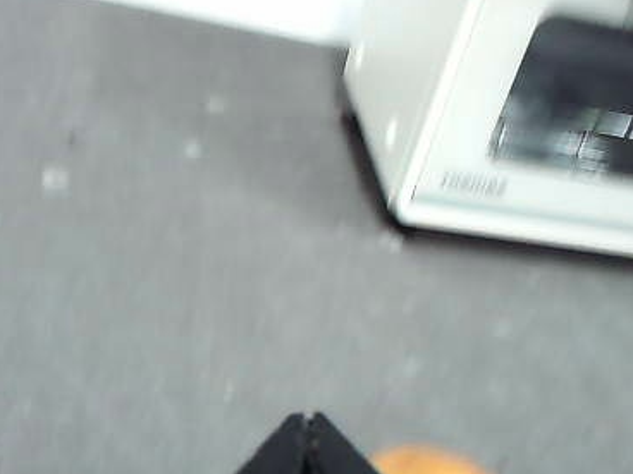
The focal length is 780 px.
Prompt: Which is nearest the camera out of point (7, 131) and point (145, 344)? Tell me briefly.
Response: Point (145, 344) is closest.

Prompt: does point (121, 141) sit further than 90 cm away from the lens
Response: Nope

Prompt: Distance of point (377, 222) from camera < 100 cm?
Response: Yep

Prompt: What's the range from the camera to point (549, 385) (centimetres)? Tell me briefly.
Response: Around 40.9 cm.

Prompt: Tell me how far into the scene point (491, 308) sits, measured from the camera. (Unit: centimetres) Tell me briefly.
Response: 45.7 cm from the camera.

